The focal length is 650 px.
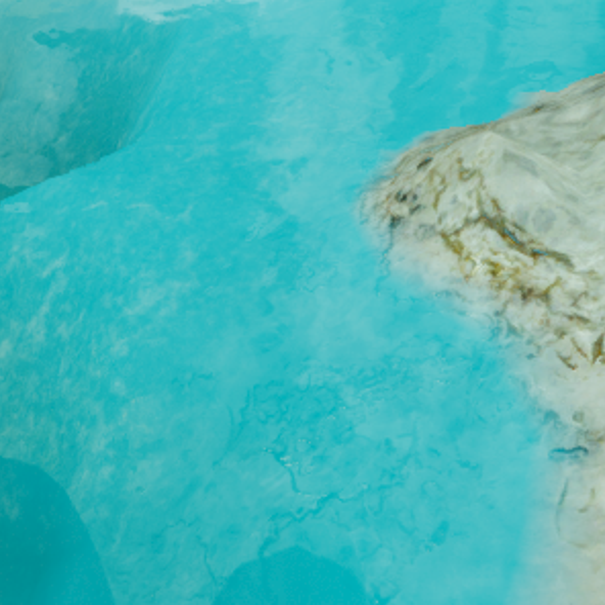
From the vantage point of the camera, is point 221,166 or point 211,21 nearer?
point 221,166

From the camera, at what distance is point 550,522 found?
5284 mm

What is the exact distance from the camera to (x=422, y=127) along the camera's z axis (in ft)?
31.6

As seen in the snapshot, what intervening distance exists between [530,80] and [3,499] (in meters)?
9.49

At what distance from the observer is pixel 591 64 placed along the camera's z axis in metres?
10.8

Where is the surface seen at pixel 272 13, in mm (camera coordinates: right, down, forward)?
(-593, -5009, 12519)

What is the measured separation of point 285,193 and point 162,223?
1.68m

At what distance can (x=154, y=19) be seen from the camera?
14864mm

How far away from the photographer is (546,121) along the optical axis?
811 centimetres

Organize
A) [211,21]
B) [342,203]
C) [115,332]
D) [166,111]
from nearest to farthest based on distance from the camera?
[115,332] < [342,203] < [166,111] < [211,21]

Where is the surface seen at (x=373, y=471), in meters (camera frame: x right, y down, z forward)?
(0.64, 1.58, 5.96)

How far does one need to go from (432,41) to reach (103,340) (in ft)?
23.5

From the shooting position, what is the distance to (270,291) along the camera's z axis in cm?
783

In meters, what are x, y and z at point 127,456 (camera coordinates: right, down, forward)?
(-2.01, 1.78, 7.16)

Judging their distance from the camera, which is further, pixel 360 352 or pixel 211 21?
pixel 211 21

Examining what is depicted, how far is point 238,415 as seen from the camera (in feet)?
22.8

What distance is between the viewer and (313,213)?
28.2ft

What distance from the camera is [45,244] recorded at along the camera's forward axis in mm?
9218

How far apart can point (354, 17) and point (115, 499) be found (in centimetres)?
912

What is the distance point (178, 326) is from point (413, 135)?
13.4 feet

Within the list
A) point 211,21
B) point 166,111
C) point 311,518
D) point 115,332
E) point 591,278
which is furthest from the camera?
point 211,21

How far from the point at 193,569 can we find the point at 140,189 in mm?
5378

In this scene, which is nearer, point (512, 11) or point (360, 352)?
point (360, 352)
